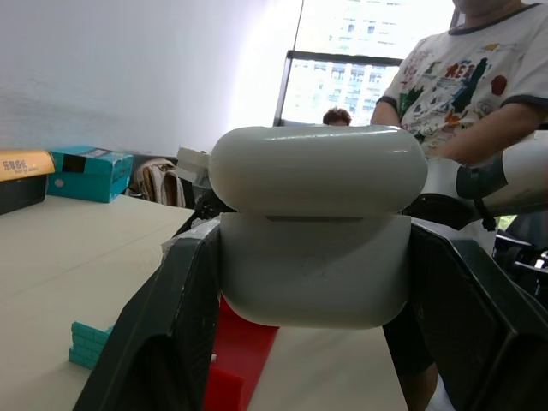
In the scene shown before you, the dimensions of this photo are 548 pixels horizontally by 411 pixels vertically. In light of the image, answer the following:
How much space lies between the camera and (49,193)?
77.9cm

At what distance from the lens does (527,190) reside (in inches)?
12.13

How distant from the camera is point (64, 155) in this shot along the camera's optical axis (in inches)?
30.41

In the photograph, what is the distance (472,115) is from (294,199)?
2.987ft

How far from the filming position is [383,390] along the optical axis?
31.8cm

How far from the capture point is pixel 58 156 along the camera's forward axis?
0.769 m

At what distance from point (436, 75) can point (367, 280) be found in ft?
3.167

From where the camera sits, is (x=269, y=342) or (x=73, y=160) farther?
(x=73, y=160)

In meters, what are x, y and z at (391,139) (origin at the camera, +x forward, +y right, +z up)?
(0.076, 0.027, 0.016)

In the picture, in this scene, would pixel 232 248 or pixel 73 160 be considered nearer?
pixel 232 248

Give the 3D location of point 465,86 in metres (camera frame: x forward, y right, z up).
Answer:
(0.826, 0.482, 0.305)

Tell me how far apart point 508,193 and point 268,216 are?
0.319 meters

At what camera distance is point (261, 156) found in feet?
0.255

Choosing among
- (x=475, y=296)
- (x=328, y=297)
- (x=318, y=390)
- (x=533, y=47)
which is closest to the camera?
(x=475, y=296)

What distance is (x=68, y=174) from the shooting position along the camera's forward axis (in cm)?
77.9

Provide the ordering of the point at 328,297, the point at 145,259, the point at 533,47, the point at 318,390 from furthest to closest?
the point at 533,47 > the point at 145,259 > the point at 318,390 > the point at 328,297

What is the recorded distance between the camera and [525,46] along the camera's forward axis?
770 mm

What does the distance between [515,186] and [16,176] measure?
756mm

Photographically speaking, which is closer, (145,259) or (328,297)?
(328,297)

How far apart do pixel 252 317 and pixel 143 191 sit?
1.130 meters

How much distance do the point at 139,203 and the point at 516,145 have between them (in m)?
0.787

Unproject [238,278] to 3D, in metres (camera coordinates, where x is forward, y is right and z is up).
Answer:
(0.091, -0.009, -0.019)

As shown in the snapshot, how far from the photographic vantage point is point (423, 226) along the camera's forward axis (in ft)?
0.284
